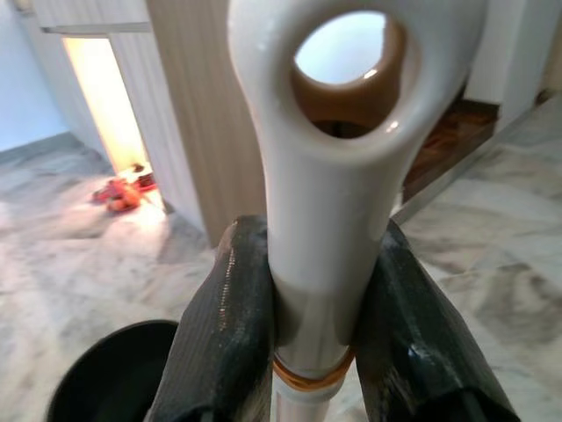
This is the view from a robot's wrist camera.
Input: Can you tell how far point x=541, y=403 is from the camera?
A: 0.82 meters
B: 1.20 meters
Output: A
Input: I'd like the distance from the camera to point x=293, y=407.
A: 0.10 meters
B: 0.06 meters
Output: A
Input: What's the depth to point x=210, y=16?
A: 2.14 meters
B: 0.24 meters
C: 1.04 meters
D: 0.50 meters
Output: C
